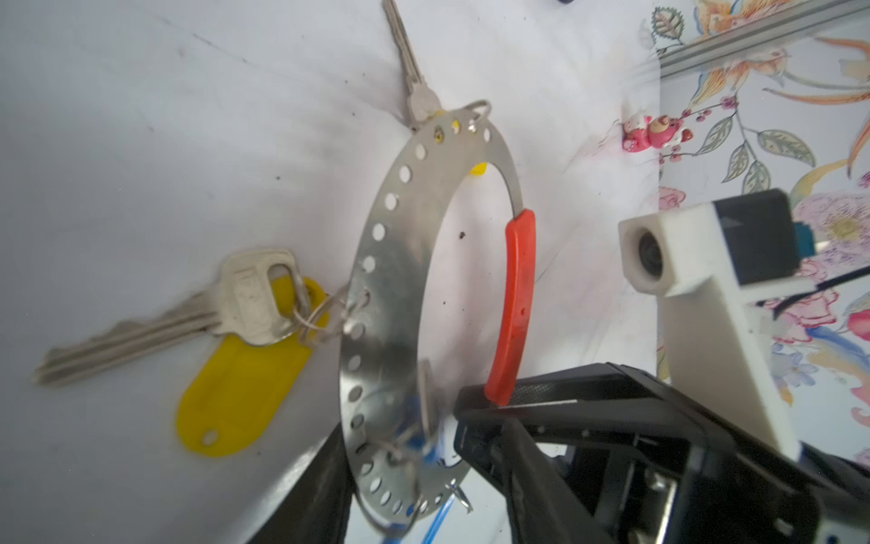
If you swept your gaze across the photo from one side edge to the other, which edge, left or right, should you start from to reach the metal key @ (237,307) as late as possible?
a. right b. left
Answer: a.
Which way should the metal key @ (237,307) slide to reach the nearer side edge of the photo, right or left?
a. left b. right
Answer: a.
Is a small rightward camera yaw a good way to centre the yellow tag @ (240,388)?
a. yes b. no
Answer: b.
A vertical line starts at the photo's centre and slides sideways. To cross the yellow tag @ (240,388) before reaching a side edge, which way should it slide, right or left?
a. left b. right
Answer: a.
